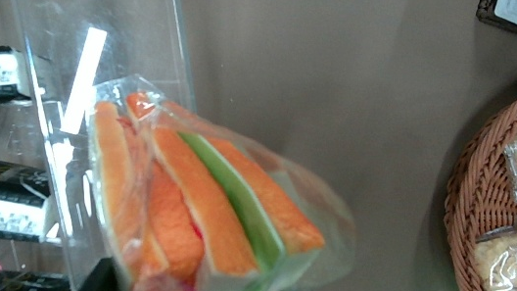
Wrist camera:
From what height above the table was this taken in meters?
The lens's height over the table is 0.340 meters.
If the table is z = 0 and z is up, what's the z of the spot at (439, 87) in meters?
Relative to the table, the height of the spot at (439, 87) is 0.000 meters.
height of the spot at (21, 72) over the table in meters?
Relative to the table, the height of the spot at (21, 72) is 0.140 meters.
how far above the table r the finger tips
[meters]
The tool tip's height over the table is 0.192 meters.
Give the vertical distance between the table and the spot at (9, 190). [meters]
Measured up from the table, the spot at (9, 190) is at 0.138 meters.
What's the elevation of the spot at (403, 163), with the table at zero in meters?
The spot at (403, 163) is 0.000 meters above the table.
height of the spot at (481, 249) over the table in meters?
Measured up from the table, the spot at (481, 249) is at 0.036 meters.
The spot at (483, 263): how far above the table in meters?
The spot at (483, 263) is 0.042 meters above the table.
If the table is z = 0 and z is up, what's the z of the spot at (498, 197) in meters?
Measured up from the table, the spot at (498, 197) is at 0.024 meters.
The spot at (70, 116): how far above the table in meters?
Measured up from the table, the spot at (70, 116) is at 0.095 meters.
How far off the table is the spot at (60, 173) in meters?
The spot at (60, 173) is 0.127 meters above the table.
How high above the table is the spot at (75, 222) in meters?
Relative to the table, the height of the spot at (75, 222) is 0.132 meters.
